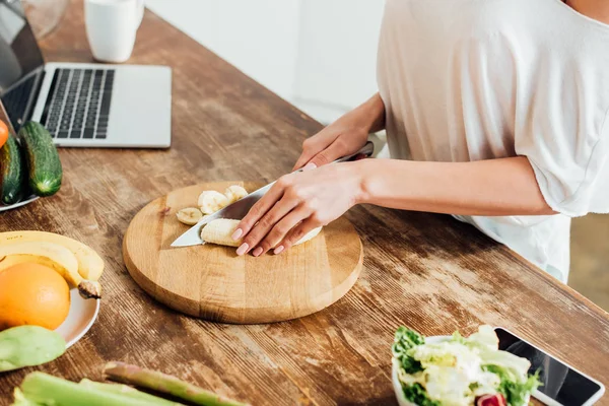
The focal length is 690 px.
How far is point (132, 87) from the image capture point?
5.86 ft

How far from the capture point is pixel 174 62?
1.99 m

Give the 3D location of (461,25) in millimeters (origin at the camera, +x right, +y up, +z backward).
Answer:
(278, 314, -1215)

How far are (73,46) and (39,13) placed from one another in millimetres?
148

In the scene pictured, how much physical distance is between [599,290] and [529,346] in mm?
1480

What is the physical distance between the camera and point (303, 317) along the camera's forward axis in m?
1.08

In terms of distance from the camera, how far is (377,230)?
1.32 metres

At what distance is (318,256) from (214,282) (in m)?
0.19

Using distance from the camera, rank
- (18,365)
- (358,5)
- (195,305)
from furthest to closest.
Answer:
(358,5) > (195,305) > (18,365)

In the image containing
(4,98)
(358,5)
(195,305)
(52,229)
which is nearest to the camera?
(195,305)

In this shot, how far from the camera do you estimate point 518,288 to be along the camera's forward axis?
1186 mm

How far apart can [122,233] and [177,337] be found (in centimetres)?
31

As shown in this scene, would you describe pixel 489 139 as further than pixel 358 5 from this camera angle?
No

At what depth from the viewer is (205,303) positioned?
3.41 ft

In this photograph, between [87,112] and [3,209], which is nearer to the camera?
[3,209]

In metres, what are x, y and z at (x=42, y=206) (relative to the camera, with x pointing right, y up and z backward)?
(-0.50, -0.01, -1.31)

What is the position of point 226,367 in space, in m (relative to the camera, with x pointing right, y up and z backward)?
(-0.11, -0.23, -0.97)

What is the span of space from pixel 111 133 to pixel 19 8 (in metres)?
0.46

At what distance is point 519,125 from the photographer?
3.97ft

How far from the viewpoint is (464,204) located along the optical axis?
3.98ft

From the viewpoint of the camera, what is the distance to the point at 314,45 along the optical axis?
3.93 metres

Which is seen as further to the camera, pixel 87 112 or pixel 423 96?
pixel 87 112

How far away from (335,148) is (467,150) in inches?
10.5
